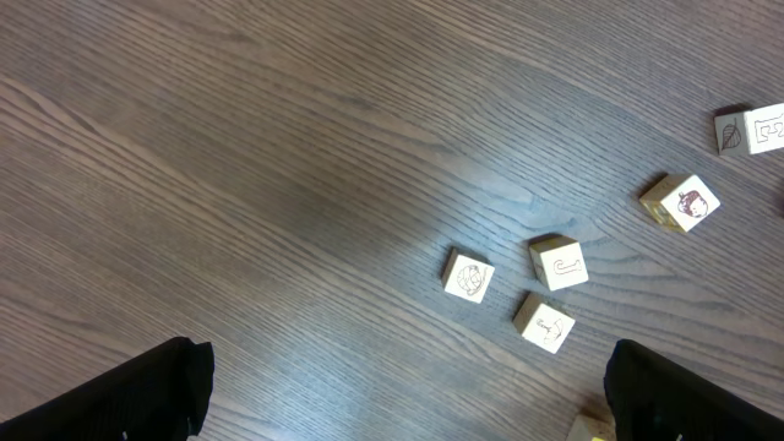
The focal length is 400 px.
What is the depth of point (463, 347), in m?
0.333
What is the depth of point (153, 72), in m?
0.318
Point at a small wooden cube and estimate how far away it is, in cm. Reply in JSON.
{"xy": [556, 252], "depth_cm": 28.9}
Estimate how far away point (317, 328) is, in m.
0.337
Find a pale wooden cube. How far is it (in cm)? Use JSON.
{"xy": [750, 130], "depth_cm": 27.2}
